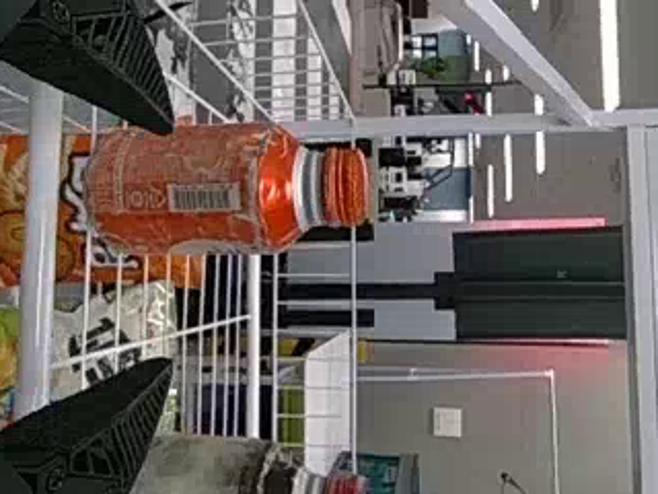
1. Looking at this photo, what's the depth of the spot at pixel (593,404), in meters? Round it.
about 1.79 m
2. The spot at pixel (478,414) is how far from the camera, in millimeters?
about 1900 mm
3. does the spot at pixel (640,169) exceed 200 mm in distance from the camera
yes
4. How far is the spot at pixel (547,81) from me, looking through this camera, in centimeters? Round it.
about 30 cm
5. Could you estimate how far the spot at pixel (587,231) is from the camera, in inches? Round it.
about 49 in
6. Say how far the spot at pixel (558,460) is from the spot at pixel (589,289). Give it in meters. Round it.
about 1.02 m
